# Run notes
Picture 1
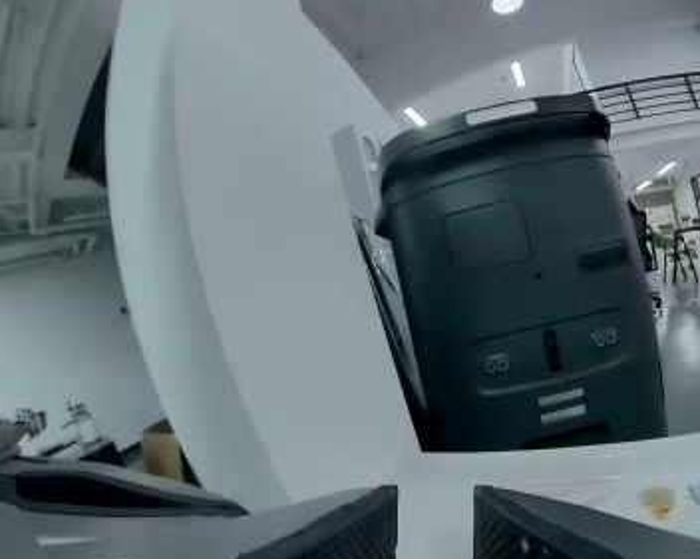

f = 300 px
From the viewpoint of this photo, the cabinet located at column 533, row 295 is 488 mm away.
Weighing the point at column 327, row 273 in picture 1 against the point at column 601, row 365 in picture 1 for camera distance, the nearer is the point at column 327, row 273 in picture 1.
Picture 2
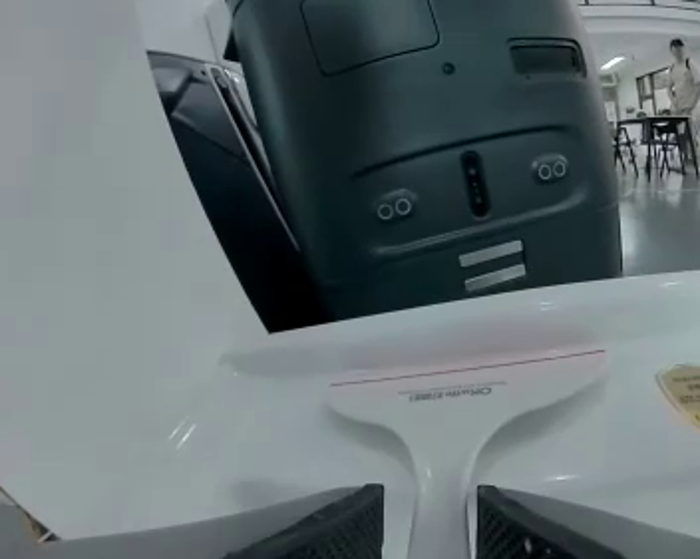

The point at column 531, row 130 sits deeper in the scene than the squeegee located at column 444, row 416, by 236 mm.
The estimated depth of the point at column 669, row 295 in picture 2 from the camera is 103 mm.
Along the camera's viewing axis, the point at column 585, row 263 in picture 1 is 455 mm out.
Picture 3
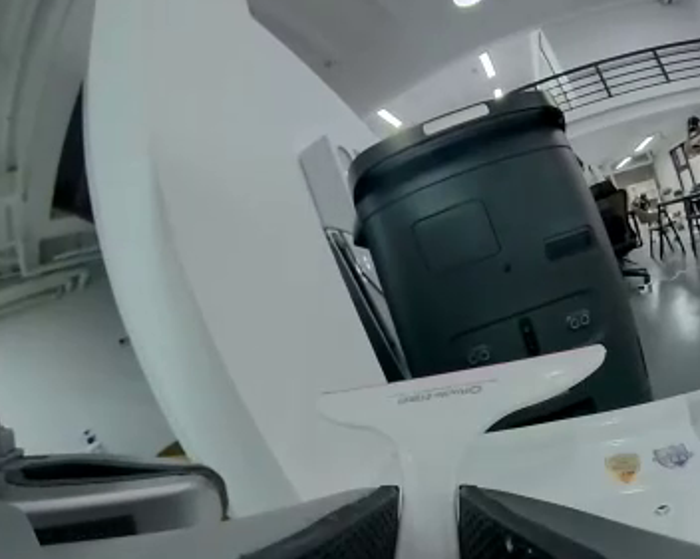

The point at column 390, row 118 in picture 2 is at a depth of 374 mm.
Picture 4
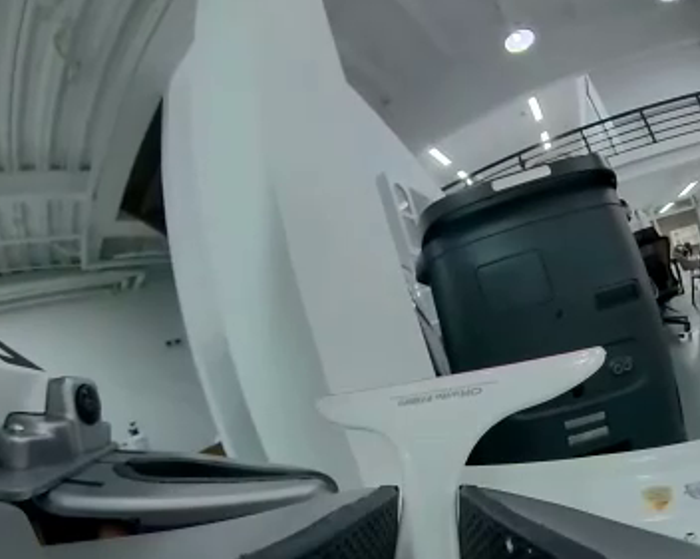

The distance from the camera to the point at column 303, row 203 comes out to 400 mm.
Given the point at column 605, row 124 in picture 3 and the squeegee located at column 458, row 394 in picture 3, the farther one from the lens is the point at column 605, row 124 in picture 3.
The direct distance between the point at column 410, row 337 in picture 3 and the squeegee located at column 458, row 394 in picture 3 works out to 555 mm.
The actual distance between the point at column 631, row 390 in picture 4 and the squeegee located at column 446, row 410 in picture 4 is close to 676 mm.
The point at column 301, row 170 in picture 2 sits 433 mm from the camera.
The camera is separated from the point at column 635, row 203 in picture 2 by 1730 mm.
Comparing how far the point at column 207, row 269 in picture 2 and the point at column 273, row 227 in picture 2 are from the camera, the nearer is the point at column 207, row 269 in picture 2.
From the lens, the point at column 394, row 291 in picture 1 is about 1004 mm away.
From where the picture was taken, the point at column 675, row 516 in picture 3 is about 110 mm away.
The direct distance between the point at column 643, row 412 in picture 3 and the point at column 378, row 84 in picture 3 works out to 5758 mm.
